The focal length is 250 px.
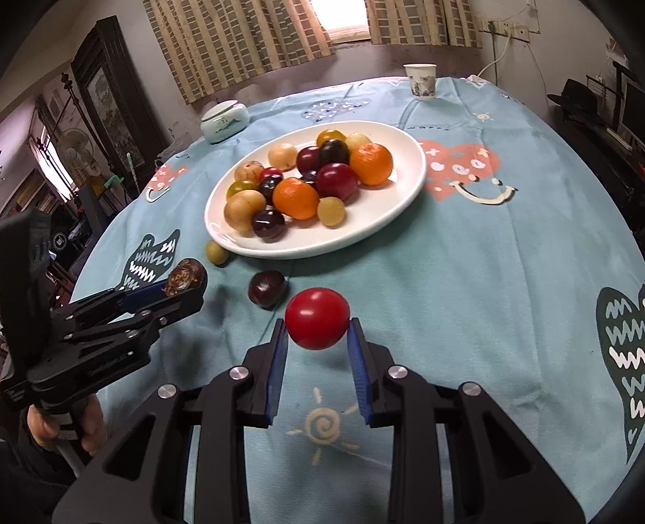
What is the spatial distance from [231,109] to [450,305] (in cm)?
64.3

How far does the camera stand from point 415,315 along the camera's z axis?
0.160m

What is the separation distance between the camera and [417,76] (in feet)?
1.244

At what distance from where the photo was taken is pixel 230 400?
61 millimetres

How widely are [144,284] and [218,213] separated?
0.144 m

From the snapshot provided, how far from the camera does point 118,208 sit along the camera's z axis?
7.258 feet

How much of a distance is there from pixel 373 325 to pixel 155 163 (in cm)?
165.0

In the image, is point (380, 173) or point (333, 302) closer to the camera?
point (333, 302)

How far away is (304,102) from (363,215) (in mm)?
519

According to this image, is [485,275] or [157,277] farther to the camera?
[157,277]

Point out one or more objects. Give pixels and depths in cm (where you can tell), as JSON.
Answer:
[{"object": "red tomato", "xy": [317, 318], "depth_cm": 10.8}, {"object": "fan", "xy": [79, 148]}]

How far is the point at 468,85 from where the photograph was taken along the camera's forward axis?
427mm

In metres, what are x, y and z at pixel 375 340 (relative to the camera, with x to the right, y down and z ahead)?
(0.037, 0.051, 0.158)

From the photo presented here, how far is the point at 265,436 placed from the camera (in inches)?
5.13

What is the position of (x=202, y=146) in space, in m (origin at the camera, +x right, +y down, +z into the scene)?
(-0.324, -0.326, 0.577)

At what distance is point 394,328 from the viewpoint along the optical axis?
15.9 centimetres

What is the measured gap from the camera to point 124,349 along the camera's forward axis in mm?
92

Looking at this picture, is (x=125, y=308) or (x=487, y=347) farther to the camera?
(x=125, y=308)
